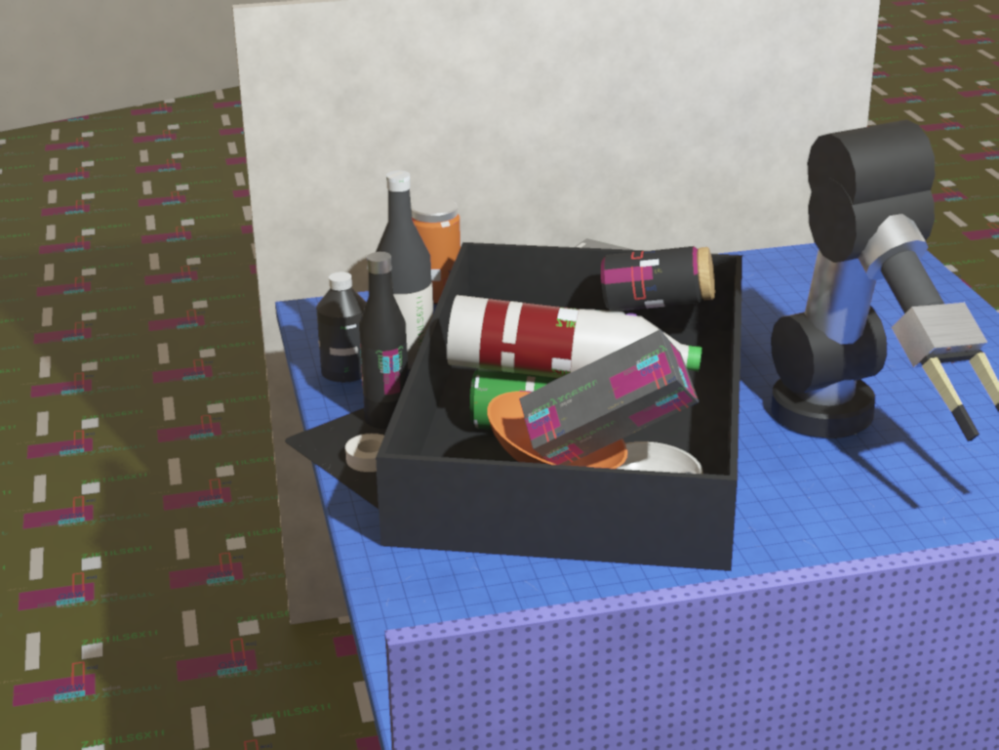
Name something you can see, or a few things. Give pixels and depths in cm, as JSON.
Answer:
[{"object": "box", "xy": [608, 399], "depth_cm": 180.4}, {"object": "jar", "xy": [657, 278], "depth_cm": 216.0}]

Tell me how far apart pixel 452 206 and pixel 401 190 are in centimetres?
31.9

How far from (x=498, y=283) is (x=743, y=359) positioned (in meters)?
0.371

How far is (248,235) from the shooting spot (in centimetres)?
453.7

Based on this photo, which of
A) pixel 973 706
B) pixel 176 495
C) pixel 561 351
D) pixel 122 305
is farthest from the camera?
pixel 122 305

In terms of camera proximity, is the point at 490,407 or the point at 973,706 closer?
the point at 973,706

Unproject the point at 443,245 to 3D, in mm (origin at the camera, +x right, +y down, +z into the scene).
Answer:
(-82, -190, 2347)

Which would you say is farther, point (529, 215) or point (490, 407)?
point (529, 215)

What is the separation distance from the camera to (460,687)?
1333 millimetres

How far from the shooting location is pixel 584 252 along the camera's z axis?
7.461 ft

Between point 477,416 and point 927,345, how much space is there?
56.6 cm

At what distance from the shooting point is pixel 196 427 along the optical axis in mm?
3587

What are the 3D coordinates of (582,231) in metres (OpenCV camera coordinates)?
(0.141, -0.242, 2.707)

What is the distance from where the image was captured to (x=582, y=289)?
230.2cm

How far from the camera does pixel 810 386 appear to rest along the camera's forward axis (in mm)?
2001

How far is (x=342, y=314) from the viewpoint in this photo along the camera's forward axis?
213.9 cm

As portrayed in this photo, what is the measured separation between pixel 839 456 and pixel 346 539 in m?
0.627

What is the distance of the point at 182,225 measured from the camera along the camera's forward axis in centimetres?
461.1
